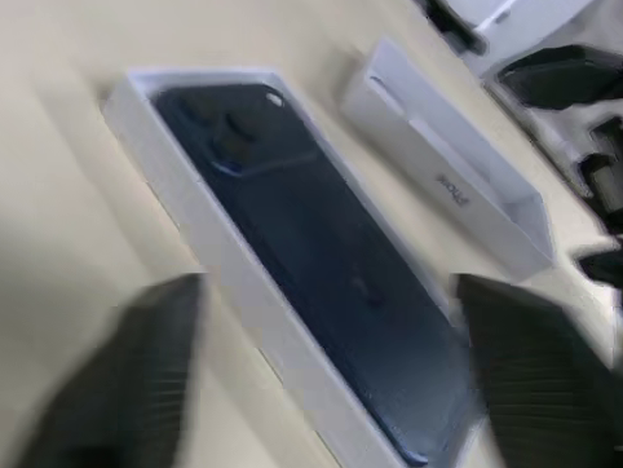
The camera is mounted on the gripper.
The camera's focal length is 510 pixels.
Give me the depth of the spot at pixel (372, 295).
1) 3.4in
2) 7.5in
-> 2)
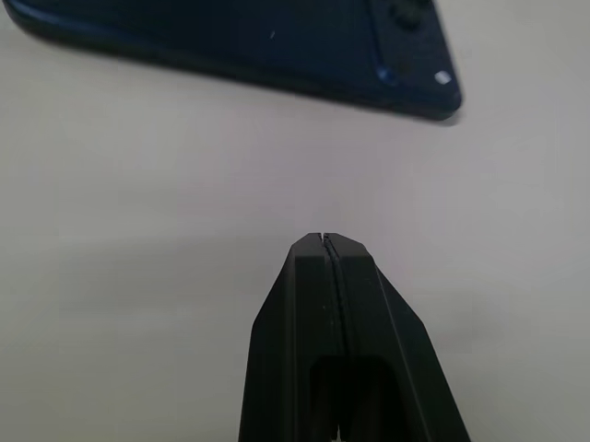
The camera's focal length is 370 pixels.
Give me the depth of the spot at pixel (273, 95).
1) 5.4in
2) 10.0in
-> 1)
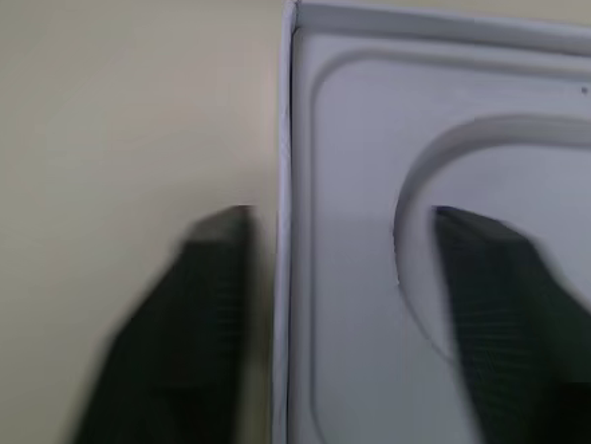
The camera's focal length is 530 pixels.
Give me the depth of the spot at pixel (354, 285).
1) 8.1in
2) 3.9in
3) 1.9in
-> 2)
